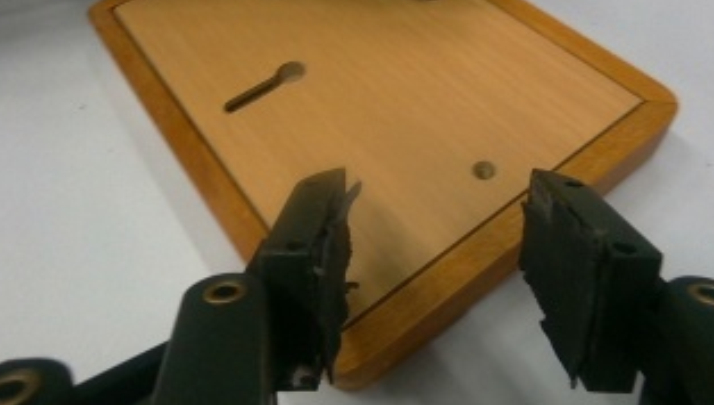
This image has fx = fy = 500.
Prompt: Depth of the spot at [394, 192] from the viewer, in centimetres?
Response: 12.8 centimetres

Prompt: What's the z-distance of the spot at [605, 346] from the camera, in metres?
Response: 0.069 metres

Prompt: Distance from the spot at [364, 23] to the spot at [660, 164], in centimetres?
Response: 10.4 centimetres

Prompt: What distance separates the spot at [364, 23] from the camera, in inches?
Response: 6.5 inches

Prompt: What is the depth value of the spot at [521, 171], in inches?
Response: 4.7 inches

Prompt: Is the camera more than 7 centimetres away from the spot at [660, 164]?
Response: yes

